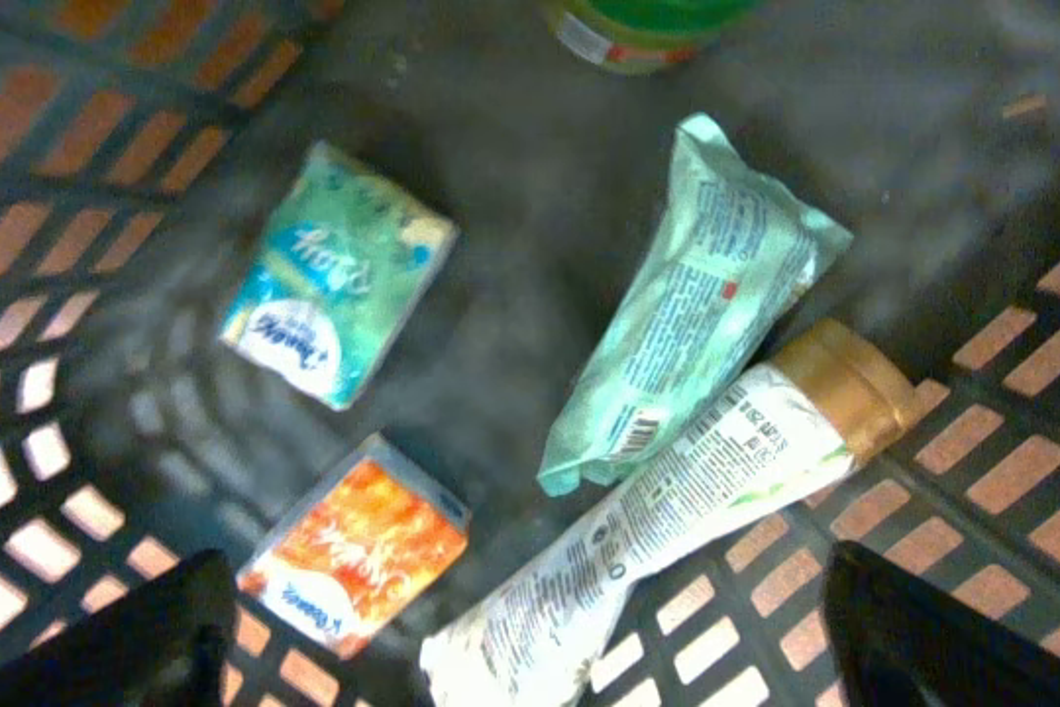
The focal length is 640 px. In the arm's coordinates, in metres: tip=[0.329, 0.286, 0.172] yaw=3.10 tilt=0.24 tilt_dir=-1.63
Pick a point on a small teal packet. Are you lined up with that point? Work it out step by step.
Small teal packet: pixel (356, 242)
Spot straight below the gripper: (532, 356)
Error right in the picture ≈ -0.057 m
Error up in the picture ≈ 0.044 m
Picture right, in the arm's axes = (cos(yaw), sin(yaw)) = (cos(3.10), sin(3.10)) = (-0.999, 0.042)
Picture up, in the arm's axes = (-sin(yaw), cos(yaw)) = (-0.042, -0.999)
Move = error right × picture right + error up × picture up = -0.057 × (-0.999, 0.042) + 0.044 × (-0.042, -0.999) = (0.055, -0.046) m
New position = tip + move = (0.329, 0.286) + (0.055, -0.046) = (0.384, 0.240) m
Distance to move = √(0.055² + (-0.046)²) = 0.072 m
Lined up (within 0.02 m)? 0.072 ≥ 0.02, so no
